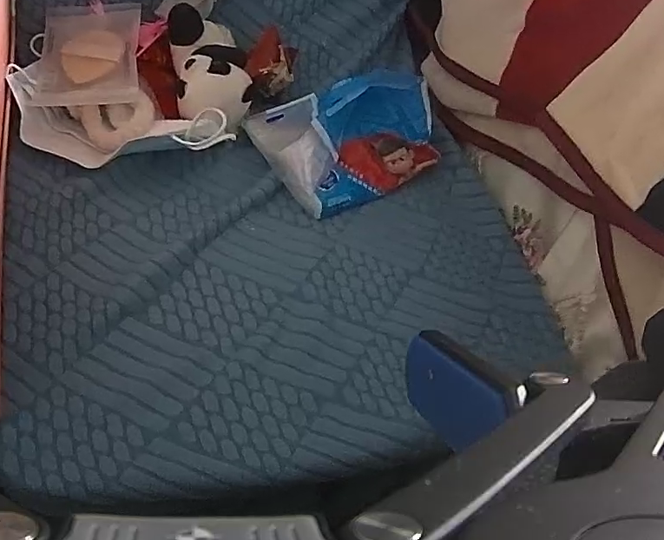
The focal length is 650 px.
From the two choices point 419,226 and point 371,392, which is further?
point 419,226

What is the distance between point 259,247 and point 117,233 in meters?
0.094

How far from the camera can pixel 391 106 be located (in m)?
0.509

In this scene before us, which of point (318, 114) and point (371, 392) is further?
point (318, 114)

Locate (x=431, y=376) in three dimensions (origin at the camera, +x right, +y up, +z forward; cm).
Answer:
(2.2, -2.3, 13.7)

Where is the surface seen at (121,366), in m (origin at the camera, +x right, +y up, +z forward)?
(-0.115, -0.055, 0.348)

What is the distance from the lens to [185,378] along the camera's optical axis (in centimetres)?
35.7

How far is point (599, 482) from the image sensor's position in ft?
0.241

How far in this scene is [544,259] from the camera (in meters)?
0.489

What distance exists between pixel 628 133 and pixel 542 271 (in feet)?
0.447

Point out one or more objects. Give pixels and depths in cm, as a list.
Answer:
- blue seat cushion [250,266]: 42.0 cm

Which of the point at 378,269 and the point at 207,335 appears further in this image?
the point at 378,269

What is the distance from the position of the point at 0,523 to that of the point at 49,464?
276mm

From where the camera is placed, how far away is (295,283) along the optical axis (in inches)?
16.57

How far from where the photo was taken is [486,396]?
0.377 ft

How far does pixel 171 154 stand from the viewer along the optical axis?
0.457 metres

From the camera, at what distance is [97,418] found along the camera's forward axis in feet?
1.068

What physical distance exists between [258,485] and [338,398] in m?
0.072
